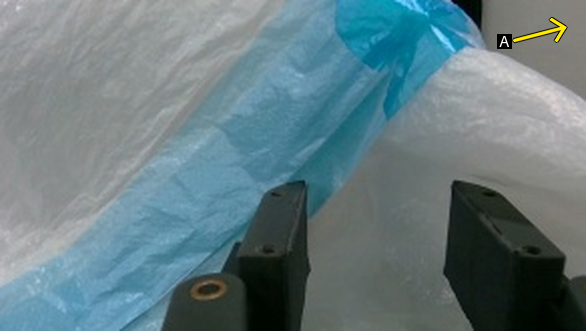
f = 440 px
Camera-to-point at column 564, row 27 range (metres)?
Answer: 1.54 meters.
